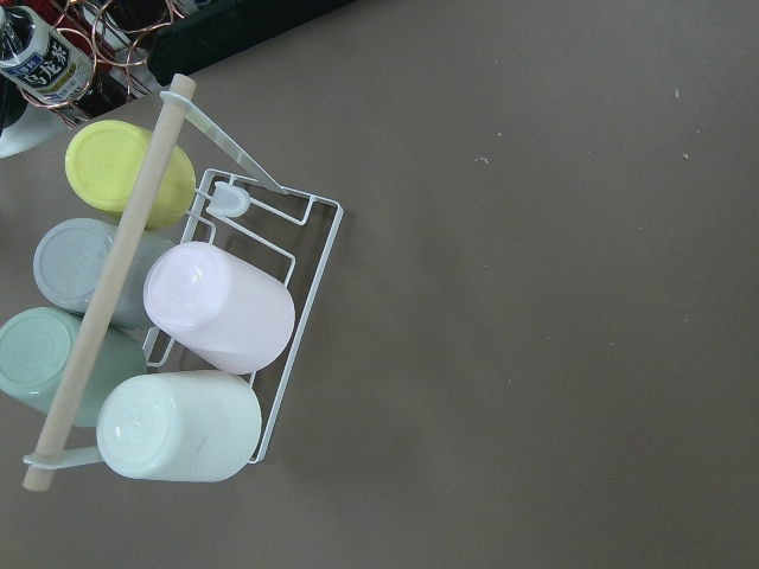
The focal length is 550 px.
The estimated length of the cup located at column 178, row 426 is four inches.
